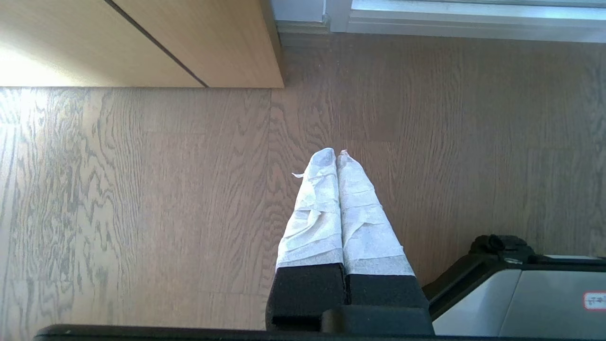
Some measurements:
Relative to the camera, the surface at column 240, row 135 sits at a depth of 648mm.
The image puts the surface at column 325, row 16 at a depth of 572mm.
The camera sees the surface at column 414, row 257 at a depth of 640mm.
